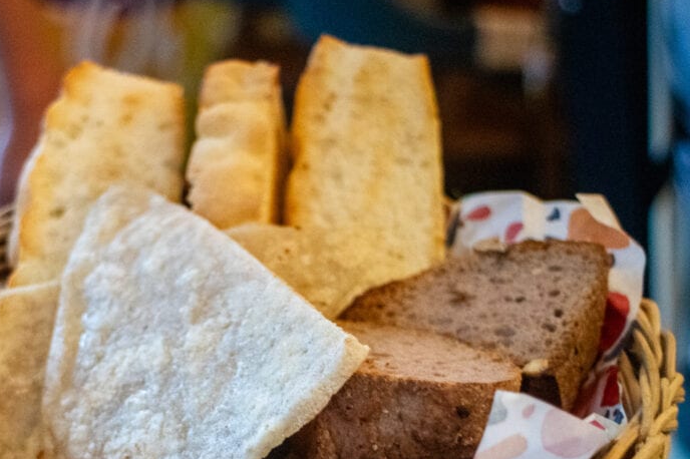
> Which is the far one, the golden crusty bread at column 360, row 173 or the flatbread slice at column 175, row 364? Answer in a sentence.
Between the golden crusty bread at column 360, row 173 and the flatbread slice at column 175, row 364, the more distant from the lens is the golden crusty bread.
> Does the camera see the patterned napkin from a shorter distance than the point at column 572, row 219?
yes
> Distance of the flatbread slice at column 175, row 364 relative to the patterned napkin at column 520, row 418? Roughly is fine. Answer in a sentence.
The actual distance between the patterned napkin at column 520, row 418 and the flatbread slice at column 175, row 364 is close to 0.10 metres.
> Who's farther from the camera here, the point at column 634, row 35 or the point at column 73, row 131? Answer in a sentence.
Out of the point at column 634, row 35 and the point at column 73, row 131, the one further from the camera is the point at column 634, row 35.
